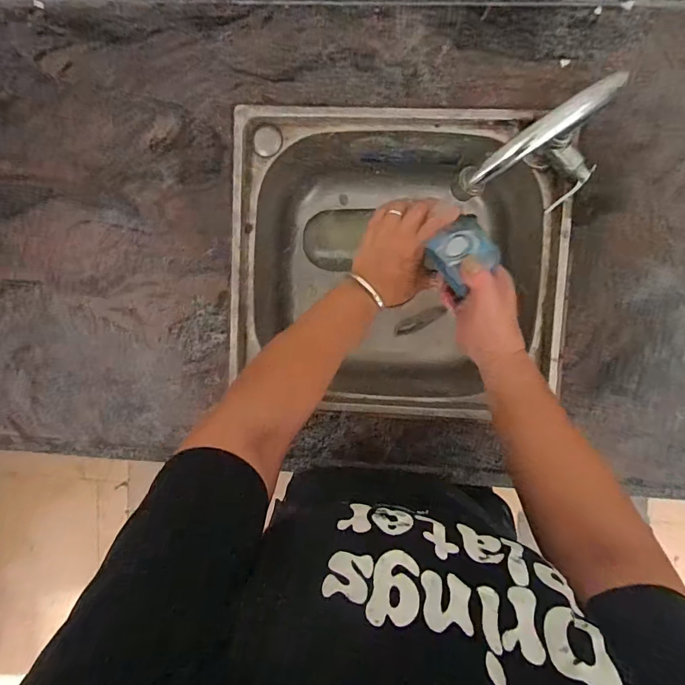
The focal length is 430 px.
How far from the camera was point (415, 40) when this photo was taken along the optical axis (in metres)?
0.516

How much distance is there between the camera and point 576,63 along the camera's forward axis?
505 mm

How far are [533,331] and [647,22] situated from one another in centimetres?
37.5

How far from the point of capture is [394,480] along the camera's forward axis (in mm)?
576

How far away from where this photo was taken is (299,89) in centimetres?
52.5

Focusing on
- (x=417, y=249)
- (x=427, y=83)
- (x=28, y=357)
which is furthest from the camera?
(x=28, y=357)

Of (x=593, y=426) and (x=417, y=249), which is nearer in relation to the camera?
(x=417, y=249)

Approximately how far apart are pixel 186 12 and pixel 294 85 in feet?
0.536

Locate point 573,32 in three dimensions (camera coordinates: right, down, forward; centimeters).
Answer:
(26.9, -36.1, 50.5)

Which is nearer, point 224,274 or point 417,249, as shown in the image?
point 417,249

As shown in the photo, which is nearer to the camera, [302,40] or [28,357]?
[302,40]

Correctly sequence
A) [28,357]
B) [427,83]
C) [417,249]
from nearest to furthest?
[417,249] → [427,83] → [28,357]

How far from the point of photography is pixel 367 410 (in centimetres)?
56.6

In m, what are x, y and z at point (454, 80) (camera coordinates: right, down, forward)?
(0.133, -0.313, 0.515)

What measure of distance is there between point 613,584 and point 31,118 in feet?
2.591

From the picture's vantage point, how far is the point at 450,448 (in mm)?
562

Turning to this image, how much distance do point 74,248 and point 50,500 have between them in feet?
5.562

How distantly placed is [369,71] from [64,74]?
38.3 cm

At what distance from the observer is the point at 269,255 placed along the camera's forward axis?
63.5 cm

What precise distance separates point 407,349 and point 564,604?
1.774ft

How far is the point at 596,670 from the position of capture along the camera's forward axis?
0.736ft

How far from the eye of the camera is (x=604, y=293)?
1.733 feet

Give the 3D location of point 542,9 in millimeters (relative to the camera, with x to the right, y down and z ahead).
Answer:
(233, -387, 503)
